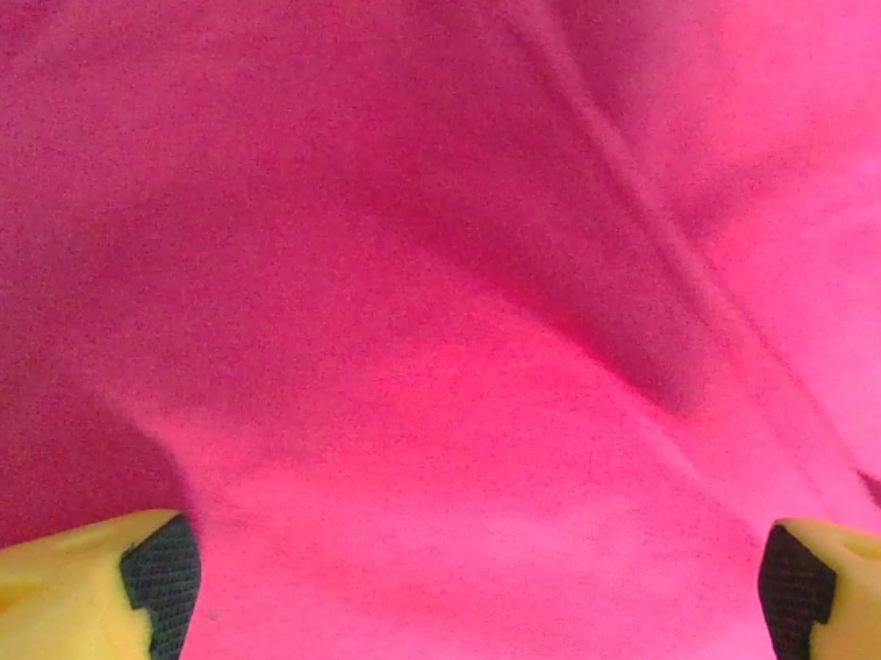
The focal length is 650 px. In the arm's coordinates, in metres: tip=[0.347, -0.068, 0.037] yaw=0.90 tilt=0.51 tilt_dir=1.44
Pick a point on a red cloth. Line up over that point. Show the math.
Red cloth: pixel (506, 257)
Going straight down, the gripper lands at: (416, 476)
Error right in the image: about 0.017 m
Error up in the image: about 0.039 m
Image right, in the arm's axes = (cos(yaw), sin(yaw)) = (cos(0.90), sin(0.90)) = (0.622, 0.783)
Image up, in the arm's axes = (-sin(yaw), cos(yaw)) = (-0.783, 0.622)
Move = error right * image right + error up * image up = 0.017 * (0.622, 0.783) + 0.039 * (-0.783, 0.622) = (-0.020, 0.038) m
Target = tip + move = (0.347, -0.068) + (-0.020, 0.038) = (0.327, -0.030) m
Length of the move = sqrt((-0.020)^2 + 0.038^2) = 0.043 m
Lined up to begin with (within 0.02 m)? 0.043 >= 0.02, so no
